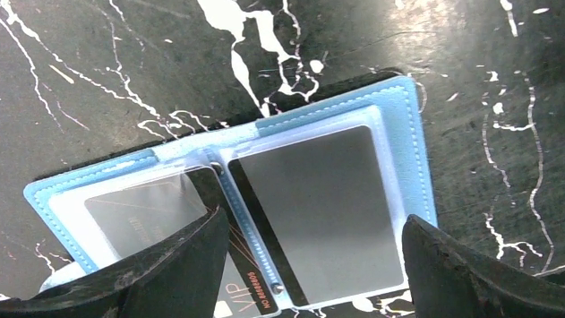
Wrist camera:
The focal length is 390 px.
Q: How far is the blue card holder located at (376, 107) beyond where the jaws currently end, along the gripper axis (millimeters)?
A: 31 millimeters
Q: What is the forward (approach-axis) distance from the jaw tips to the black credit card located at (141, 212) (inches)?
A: 0.4 inches
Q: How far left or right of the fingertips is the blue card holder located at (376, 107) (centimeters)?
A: right: 2.4 centimeters
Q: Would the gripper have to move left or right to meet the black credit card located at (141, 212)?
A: left
